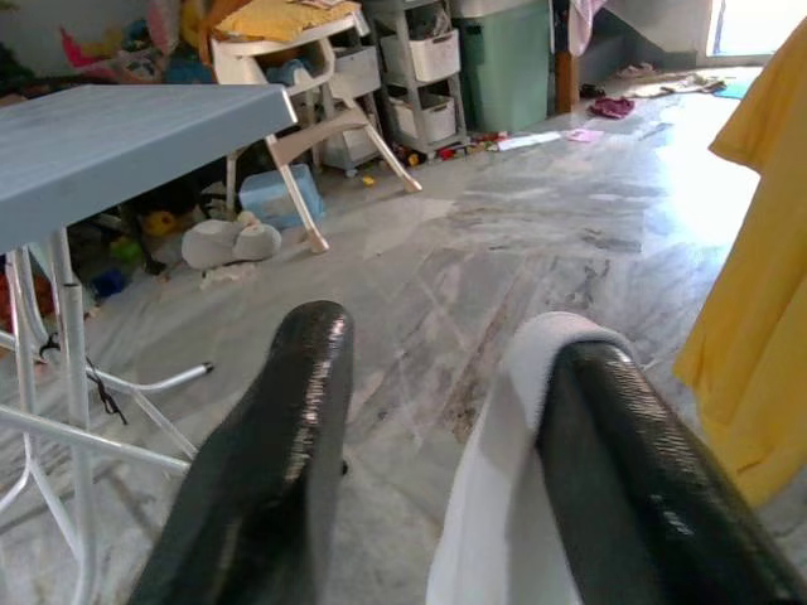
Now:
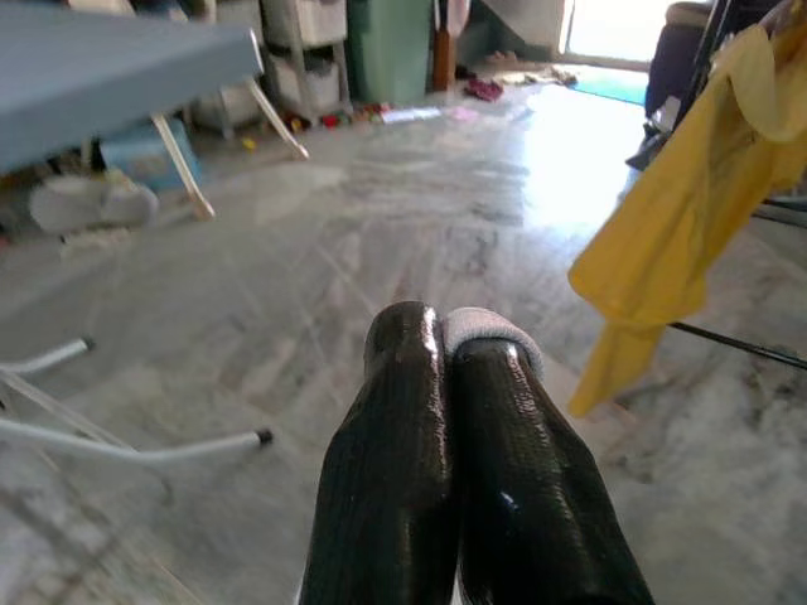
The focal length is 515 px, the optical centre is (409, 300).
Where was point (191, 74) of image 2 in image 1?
[226, 133]
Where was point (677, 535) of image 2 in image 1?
out of view
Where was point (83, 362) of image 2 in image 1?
[203, 383]
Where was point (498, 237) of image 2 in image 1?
[610, 266]
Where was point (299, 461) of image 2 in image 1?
[369, 496]
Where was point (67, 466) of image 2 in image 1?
[175, 478]
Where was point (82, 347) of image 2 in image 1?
[202, 371]
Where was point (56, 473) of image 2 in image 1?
[166, 483]
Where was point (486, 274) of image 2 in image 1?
[591, 307]
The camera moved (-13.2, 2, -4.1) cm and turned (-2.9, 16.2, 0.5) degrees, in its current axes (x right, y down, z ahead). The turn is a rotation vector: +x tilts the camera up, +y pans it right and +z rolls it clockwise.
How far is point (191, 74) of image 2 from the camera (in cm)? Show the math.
In image 1: (226, 133)
Lens distortion: small
Corrected for the turn = (226, 133) rotated by (2.9, -16.2, -0.5) degrees = (30, 76)
Shift in x = 30 - 191 = -161 px
Pixels from centre = 30 - 409 = -379 px
Depth = (focal length * move right - pixels from centre * move ahead) / shift = (515 * (-13.2) - (-379) * (-4.1)) / (-161) = (-6798 - 1553.9) / (-161) = -8351.9 / (-161) = 51.9 cm
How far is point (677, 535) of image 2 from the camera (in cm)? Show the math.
In image 1: out of view, so can't triangulate
Depth by eye ~ 85.1 cm
